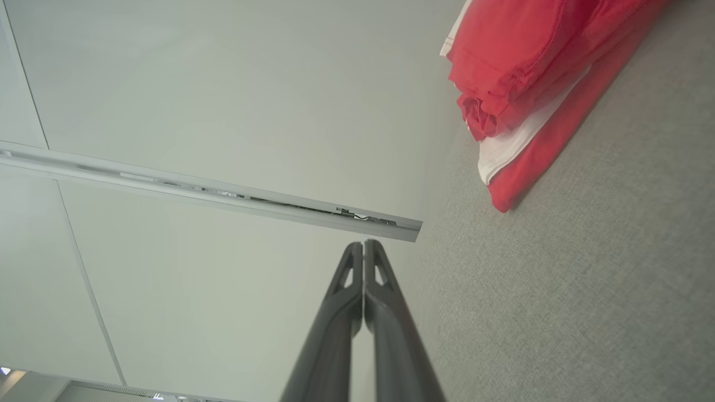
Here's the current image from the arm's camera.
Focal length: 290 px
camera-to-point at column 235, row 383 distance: 41 in
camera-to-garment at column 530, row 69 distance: 7 in
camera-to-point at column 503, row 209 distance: 9 in
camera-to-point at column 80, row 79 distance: 23 in
